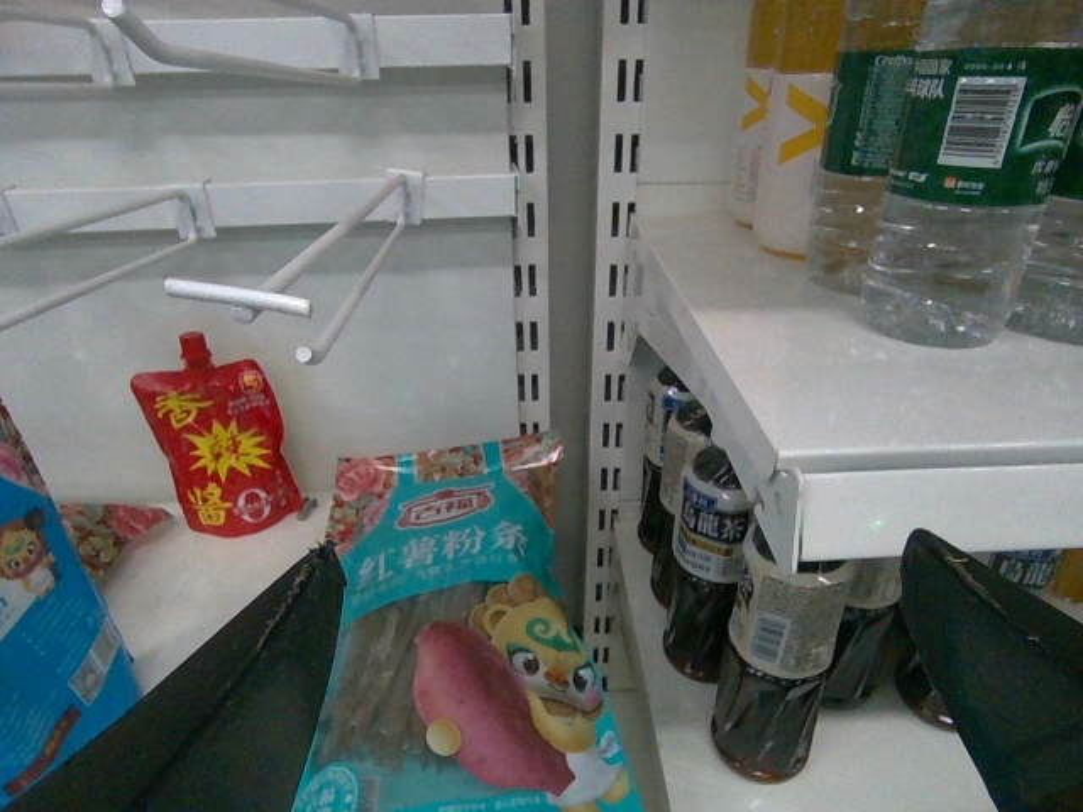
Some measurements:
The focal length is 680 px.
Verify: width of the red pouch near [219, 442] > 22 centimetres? no
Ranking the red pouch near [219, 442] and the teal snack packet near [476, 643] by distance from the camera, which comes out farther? I think the red pouch.
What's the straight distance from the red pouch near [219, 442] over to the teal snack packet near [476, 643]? ~28.1 centimetres
